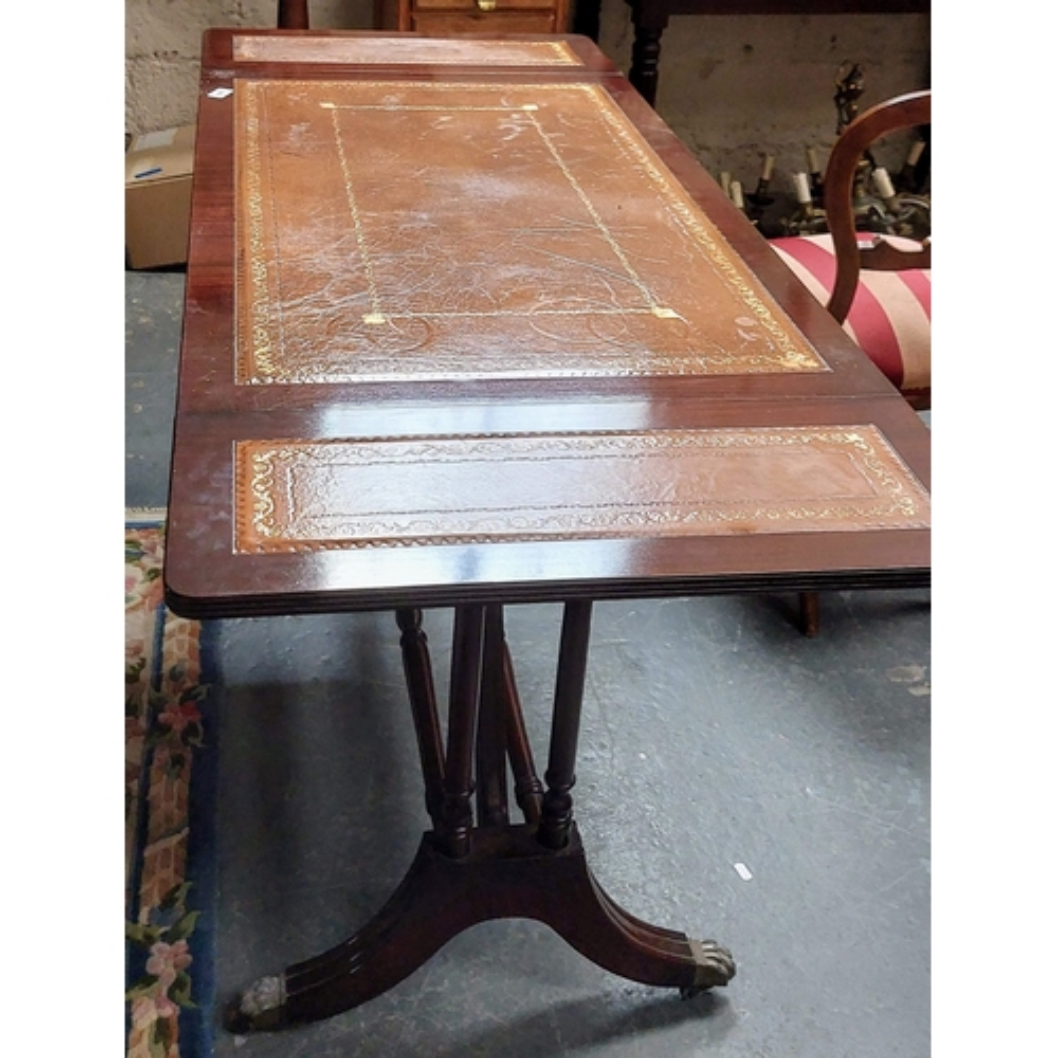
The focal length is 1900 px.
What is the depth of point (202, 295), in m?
1.671
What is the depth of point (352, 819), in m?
1.966
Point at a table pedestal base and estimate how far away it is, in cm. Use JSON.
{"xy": [485, 843], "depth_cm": 173.2}
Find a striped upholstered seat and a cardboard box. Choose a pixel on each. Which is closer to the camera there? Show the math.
Striped upholstered seat: at (874, 307), depth ≈ 226.6 cm
Cardboard box: at (159, 197), depth ≈ 306.7 cm
Comparison: 226.6 < 306.7
Answer: striped upholstered seat
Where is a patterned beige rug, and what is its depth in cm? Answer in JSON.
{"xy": [163, 809], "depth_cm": 195.9}
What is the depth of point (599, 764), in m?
2.053
